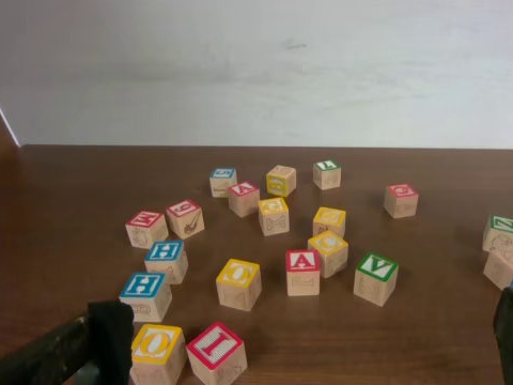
Question: If a card slides sideways across the lens and the yellow corner block near (156, 338) is still visible after the cube near (239, 279) is hidden, which side did the card come from, right or left?
Answer: right

Question: If the yellow corner block near (156, 338) had been mistakenly moved to exactly where the cube near (239, 279) is, which way would it need to go back in the image, left or right?
Answer: left

Question: Using top-left origin pixel coordinates, which of the cube near (239, 279) or the yellow corner block near (156, 338) has the minimum vertical coordinate?
Answer: the cube

